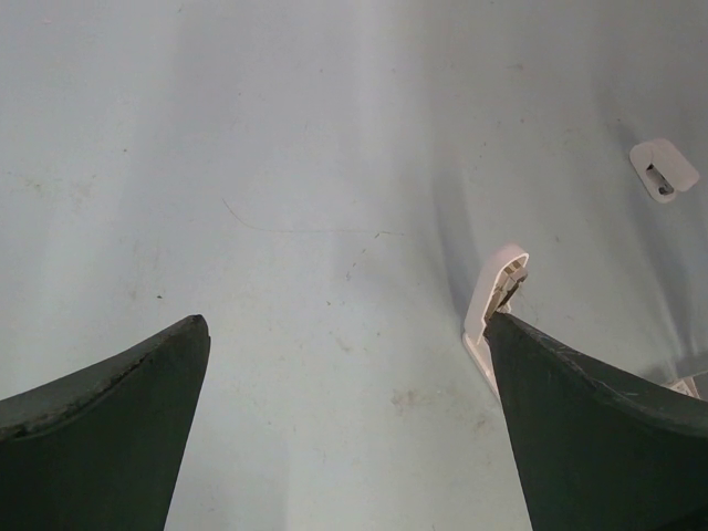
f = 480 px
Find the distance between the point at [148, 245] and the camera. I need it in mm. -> Maybe 386 mm.
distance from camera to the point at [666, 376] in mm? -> Maybe 431 mm.
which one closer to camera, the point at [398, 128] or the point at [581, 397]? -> The point at [581, 397] sits closer.
